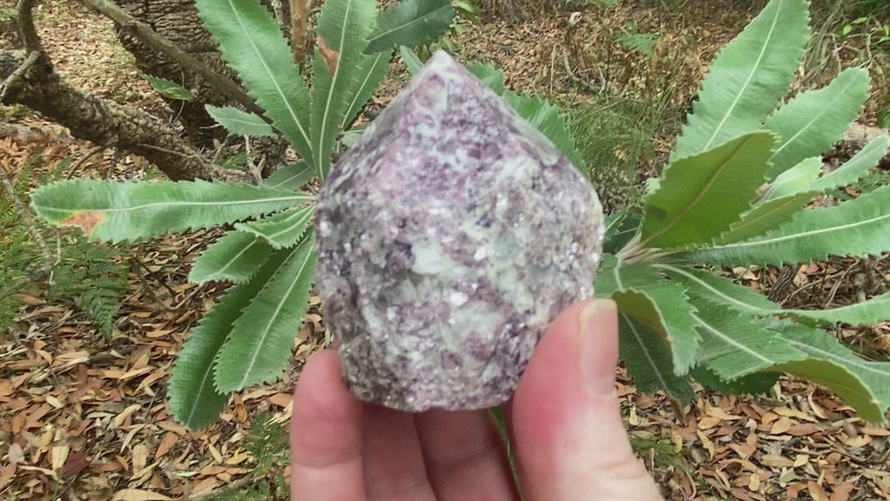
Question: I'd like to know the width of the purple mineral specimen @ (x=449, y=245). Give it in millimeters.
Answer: 60 millimeters or so.

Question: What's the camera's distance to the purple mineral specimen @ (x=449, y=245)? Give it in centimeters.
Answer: Roughly 18.0 centimeters.

